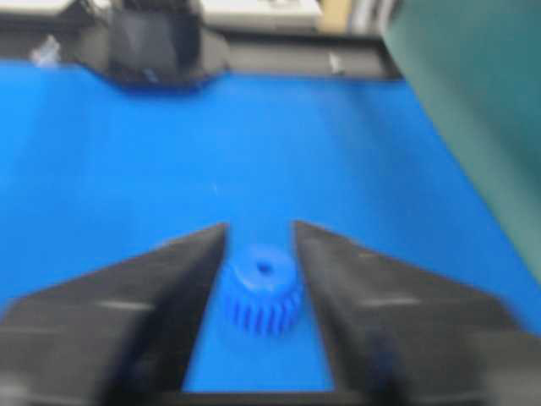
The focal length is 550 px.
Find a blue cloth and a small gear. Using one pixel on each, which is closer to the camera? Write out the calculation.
Blue cloth: at (112, 171), depth ≈ 56.5 cm
Small gear: at (264, 285), depth ≈ 40.4 cm
Comparison: 40.4 < 56.5
Answer: small gear
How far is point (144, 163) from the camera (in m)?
0.582
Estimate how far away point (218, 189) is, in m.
0.561
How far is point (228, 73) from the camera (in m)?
0.772
